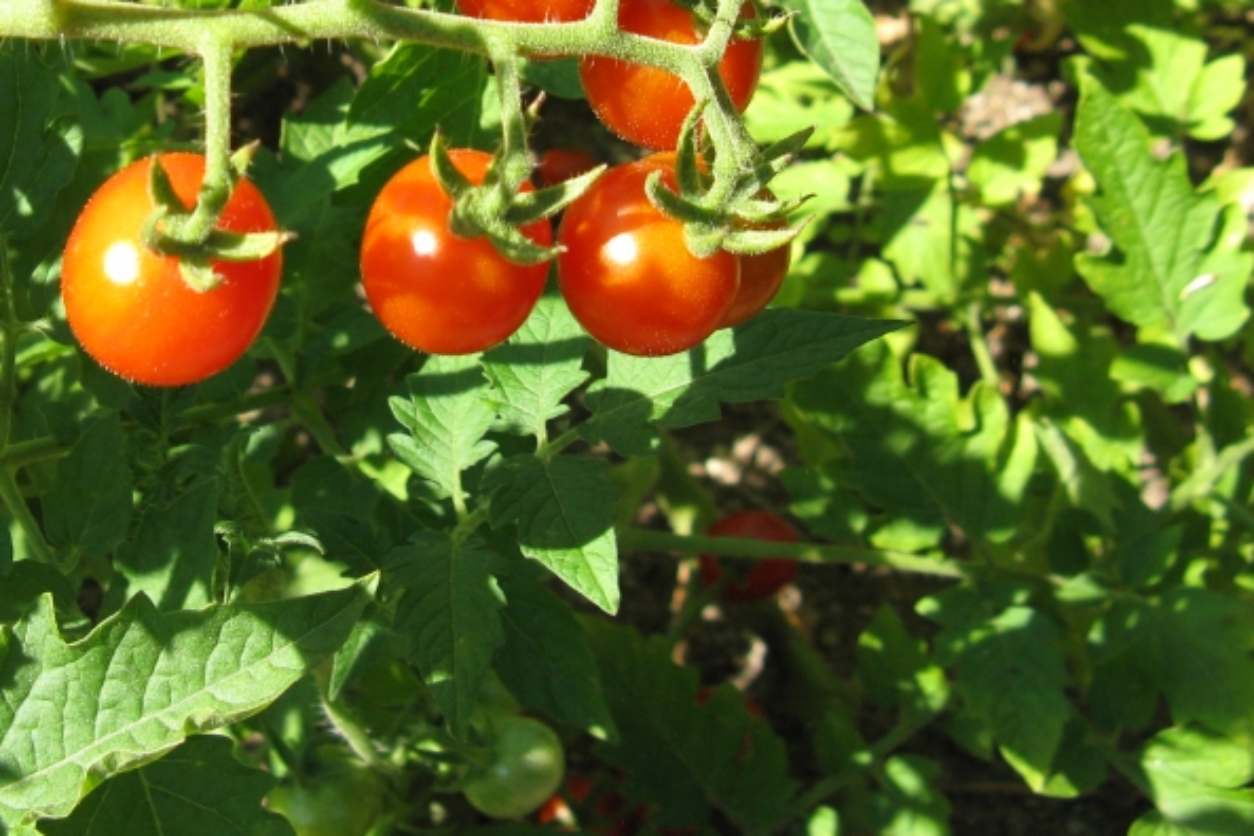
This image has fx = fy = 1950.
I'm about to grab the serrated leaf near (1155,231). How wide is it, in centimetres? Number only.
2.8
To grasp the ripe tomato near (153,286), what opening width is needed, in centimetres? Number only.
2.6
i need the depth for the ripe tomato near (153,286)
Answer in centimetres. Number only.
23.3
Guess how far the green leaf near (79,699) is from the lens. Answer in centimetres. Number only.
24.3
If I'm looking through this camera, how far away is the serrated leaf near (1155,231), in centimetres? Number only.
35.0
